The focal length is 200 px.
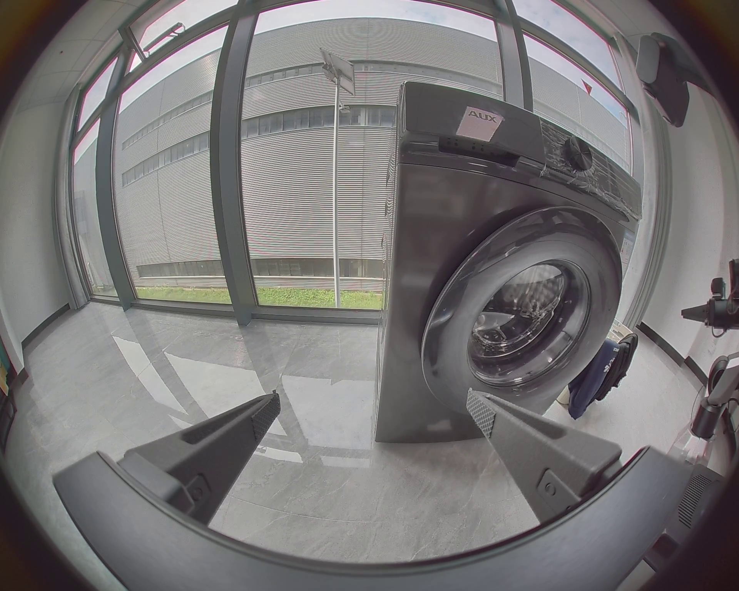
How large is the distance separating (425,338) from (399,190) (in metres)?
0.22

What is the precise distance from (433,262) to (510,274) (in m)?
0.13

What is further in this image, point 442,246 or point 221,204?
point 221,204

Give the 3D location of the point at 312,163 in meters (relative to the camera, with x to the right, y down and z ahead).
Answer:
(-0.282, -0.659, 0.871)

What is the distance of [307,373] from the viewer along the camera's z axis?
81.4cm

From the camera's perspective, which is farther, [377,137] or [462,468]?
[377,137]

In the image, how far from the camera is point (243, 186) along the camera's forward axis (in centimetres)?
90.8

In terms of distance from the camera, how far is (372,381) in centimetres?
78.6

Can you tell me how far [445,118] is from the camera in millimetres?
193

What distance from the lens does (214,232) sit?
100.0 centimetres

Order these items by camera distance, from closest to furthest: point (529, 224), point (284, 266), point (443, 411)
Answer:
point (529, 224) < point (443, 411) < point (284, 266)

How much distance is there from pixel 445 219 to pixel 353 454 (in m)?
0.66

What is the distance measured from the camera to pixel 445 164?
0.23 m

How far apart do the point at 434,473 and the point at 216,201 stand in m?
1.42

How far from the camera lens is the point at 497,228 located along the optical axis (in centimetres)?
25.8

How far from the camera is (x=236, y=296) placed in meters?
1.02

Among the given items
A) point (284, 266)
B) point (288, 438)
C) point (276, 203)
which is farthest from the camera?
point (284, 266)

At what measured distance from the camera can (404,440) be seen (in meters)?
0.53

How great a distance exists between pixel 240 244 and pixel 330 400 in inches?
37.05

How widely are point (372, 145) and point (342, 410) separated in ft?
3.80

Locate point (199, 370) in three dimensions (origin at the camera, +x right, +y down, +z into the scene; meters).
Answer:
(-0.808, 0.359, 0.741)

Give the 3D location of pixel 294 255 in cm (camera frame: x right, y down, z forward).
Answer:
(-42.4, -22.5, 108.5)

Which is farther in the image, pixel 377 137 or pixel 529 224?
pixel 377 137
